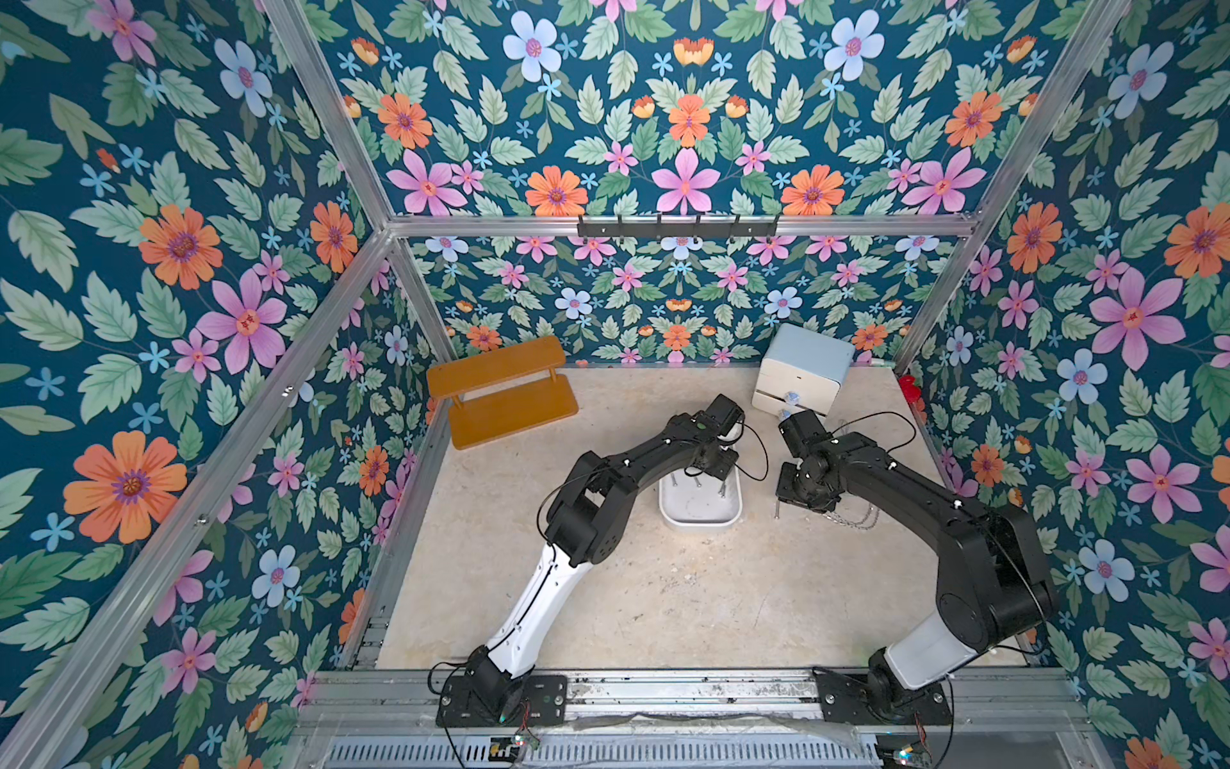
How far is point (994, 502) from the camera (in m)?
0.942
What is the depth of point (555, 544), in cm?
63.2
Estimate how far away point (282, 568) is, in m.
0.726
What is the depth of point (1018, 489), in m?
0.885
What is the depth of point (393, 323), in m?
1.016
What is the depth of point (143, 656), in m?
0.523
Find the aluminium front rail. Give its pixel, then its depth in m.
(1022, 718), 0.739 m
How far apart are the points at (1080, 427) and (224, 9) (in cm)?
137.2
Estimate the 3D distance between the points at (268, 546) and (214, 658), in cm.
14.7
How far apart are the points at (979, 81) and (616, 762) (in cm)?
122.5
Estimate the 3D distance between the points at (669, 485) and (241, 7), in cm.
100.0
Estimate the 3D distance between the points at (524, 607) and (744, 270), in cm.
80.9
